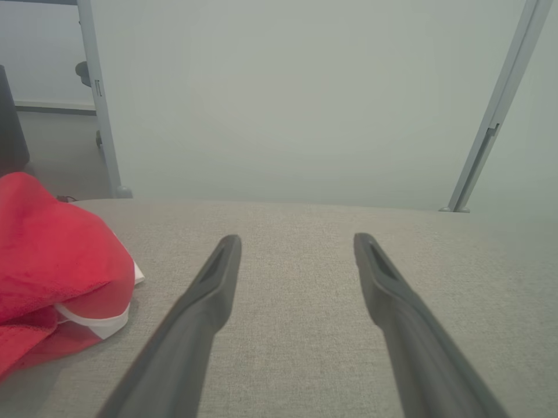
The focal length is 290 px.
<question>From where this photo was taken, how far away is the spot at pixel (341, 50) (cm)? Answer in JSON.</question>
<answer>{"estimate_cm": 66}</answer>
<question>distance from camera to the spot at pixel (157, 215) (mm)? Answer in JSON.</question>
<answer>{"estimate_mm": 434}</answer>
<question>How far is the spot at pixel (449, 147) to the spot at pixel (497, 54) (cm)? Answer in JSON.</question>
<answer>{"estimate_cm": 25}</answer>
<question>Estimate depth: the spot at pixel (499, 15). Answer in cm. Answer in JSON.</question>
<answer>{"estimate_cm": 63}</answer>
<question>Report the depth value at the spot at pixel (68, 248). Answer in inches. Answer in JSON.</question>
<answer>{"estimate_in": 8}</answer>
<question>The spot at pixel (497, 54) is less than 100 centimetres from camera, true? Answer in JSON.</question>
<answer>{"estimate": true}</answer>
